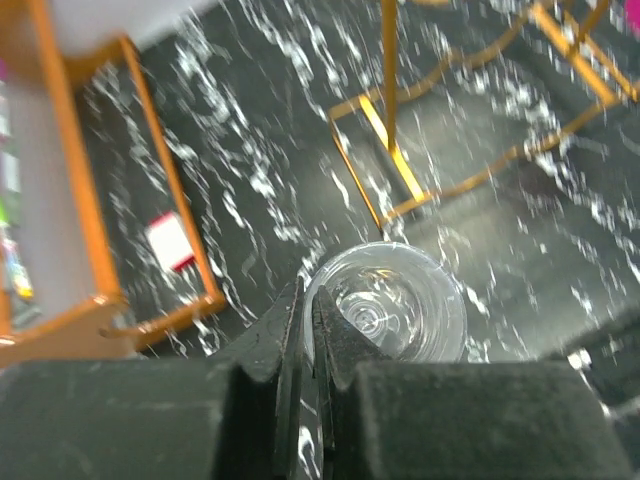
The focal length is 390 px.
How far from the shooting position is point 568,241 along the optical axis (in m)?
0.44

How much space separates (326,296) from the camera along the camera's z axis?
127 mm

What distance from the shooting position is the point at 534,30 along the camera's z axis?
0.51 m

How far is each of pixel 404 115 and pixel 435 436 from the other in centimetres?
53.6

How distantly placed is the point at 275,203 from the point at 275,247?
0.200 feet

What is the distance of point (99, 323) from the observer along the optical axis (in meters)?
0.39

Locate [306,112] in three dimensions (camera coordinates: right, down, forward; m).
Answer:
(-0.009, -0.184, 0.554)

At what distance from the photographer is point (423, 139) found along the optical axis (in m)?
0.51

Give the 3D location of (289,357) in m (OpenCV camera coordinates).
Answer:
(-0.005, 0.024, 0.081)

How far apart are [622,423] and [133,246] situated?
62.0 centimetres

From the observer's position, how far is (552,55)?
497 millimetres

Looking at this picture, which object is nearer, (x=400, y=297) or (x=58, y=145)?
(x=400, y=297)

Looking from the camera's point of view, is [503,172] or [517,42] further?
[517,42]

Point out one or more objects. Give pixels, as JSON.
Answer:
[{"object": "glass", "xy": [400, 311]}]

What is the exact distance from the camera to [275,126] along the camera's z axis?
1.836ft

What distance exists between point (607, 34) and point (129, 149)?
676 mm

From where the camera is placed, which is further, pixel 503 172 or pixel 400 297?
pixel 503 172

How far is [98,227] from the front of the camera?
0.39 m
